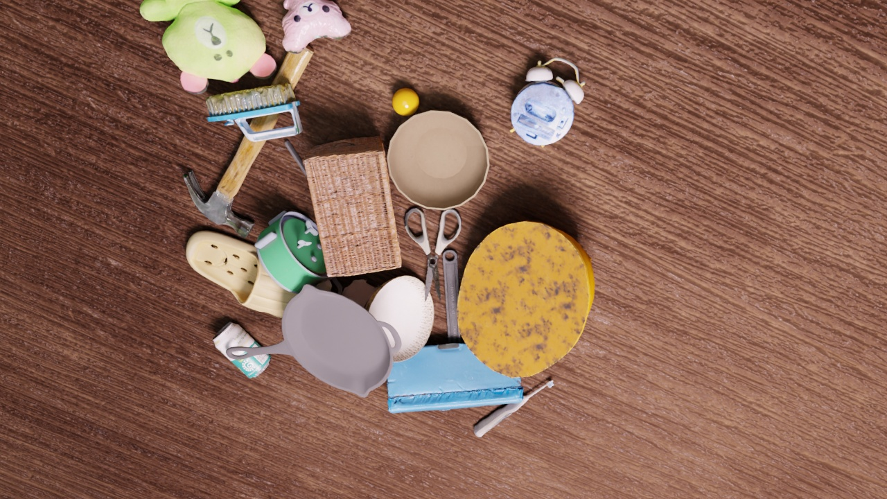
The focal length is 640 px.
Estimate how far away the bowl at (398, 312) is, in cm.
106.3
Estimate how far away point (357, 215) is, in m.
0.910
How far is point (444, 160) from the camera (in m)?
0.937
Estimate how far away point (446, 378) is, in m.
1.063
